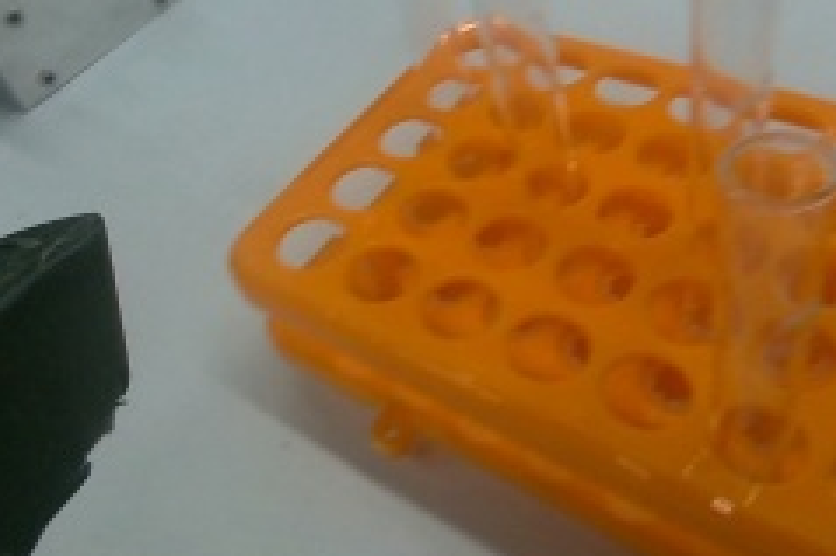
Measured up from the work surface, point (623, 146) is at five centimetres.
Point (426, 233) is five centimetres above the work surface.
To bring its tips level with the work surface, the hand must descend ten centimetres.
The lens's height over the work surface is nineteen centimetres.
